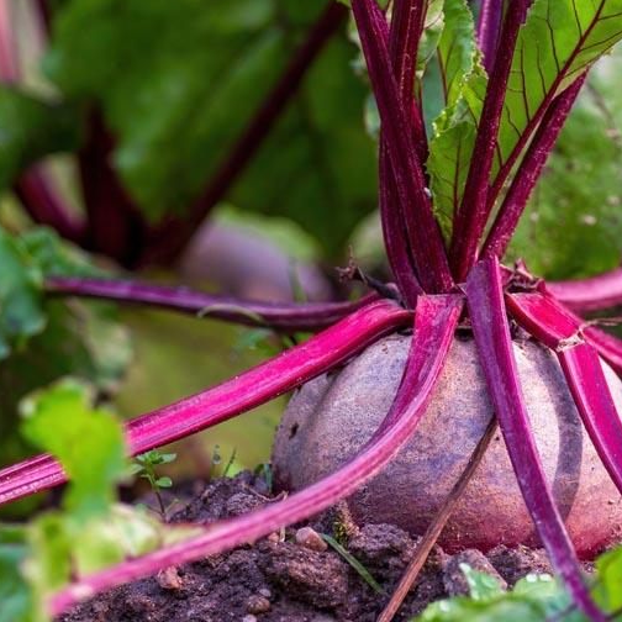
Operator: Can you estimate how far the thin stem at (323, 489) is from the beetroot at (451, 446)?
Robot: 5.1cm
Operator: Give me the range from the camera to the beetroot at (451, 446).
Robot: 43.4cm
